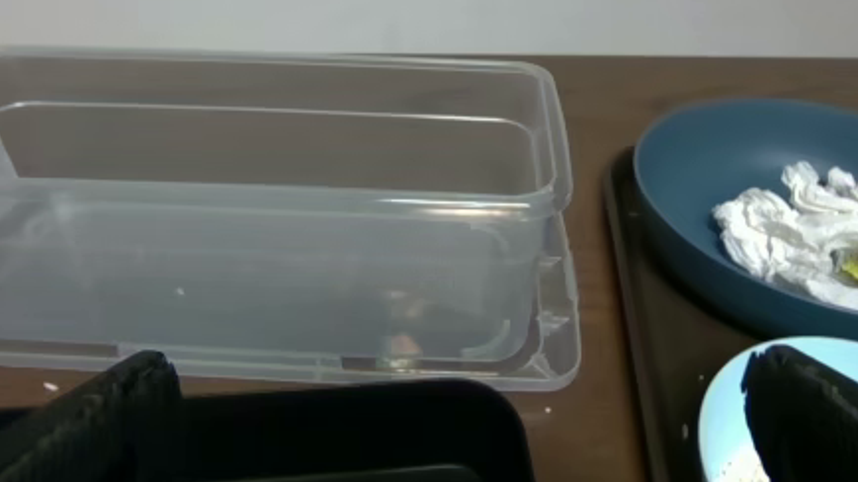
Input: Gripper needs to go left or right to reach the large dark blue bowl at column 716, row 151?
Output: For the large dark blue bowl at column 716, row 151, it's right.
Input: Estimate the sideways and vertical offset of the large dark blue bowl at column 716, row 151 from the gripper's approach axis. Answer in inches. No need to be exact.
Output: To center the large dark blue bowl at column 716, row 151 on the tool axis, the gripper moves 7 inches to the right and 4 inches down.
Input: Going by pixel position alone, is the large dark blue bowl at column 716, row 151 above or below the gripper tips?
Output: In the shot, the large dark blue bowl at column 716, row 151 is above the gripper tips.
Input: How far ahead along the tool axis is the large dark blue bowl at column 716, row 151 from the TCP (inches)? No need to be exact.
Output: Still 12 inches.
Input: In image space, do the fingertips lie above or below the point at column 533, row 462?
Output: In the picture, the fingertips are above the point at column 533, row 462.
